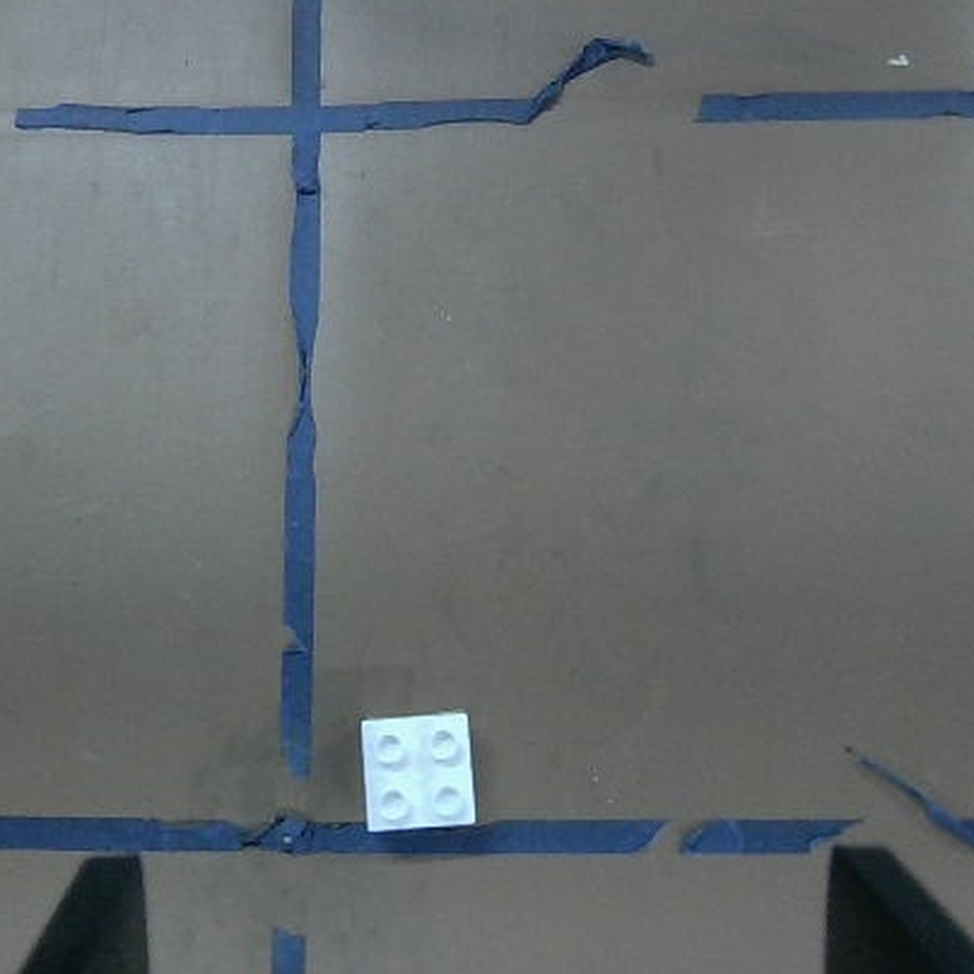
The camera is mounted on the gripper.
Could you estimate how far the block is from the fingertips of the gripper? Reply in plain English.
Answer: I estimate 17.0 cm.
